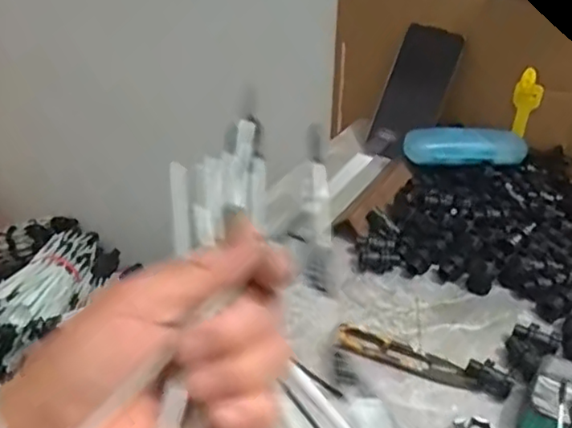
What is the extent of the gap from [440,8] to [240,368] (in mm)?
652

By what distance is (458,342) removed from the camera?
1.800ft

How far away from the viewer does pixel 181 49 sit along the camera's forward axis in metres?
1.435

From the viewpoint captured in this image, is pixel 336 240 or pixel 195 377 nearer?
pixel 195 377

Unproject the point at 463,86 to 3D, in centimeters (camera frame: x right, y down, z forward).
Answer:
(22.7, -16.4, 79.8)

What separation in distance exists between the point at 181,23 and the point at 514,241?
98.2cm

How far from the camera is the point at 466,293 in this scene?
23.69 inches

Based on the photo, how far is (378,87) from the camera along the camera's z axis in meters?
0.856

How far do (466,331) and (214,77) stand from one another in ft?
3.850

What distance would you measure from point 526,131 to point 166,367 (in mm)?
683

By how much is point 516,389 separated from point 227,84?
1.273 meters

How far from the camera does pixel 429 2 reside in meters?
0.776

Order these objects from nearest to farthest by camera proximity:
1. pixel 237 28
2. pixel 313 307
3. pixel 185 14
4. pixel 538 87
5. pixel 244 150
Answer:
pixel 244 150, pixel 313 307, pixel 538 87, pixel 185 14, pixel 237 28

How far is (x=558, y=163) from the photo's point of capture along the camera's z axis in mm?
790

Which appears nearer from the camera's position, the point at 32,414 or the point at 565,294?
the point at 32,414

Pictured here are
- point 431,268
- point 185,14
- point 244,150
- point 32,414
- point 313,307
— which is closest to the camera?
point 32,414

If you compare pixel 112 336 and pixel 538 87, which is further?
pixel 538 87

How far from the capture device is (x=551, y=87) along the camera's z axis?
77.3 centimetres

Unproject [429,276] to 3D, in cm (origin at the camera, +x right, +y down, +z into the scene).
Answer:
(14.1, 6.2, 61.1)

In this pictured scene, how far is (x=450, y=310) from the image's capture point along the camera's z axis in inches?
23.06

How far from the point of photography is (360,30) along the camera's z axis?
0.838 m

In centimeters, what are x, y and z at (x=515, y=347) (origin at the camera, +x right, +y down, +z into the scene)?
(19.1, 11.1, 51.6)

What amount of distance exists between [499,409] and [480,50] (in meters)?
0.460
